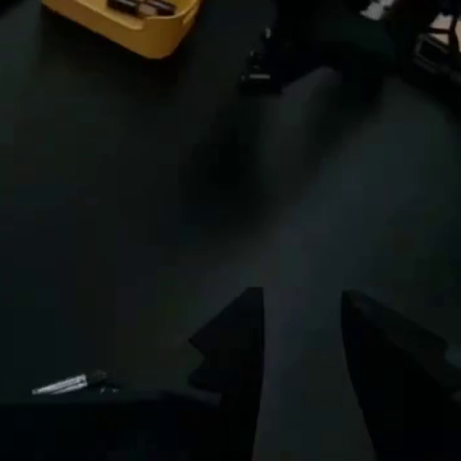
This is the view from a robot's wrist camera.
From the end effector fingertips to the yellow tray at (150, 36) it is 35.3 centimetres.
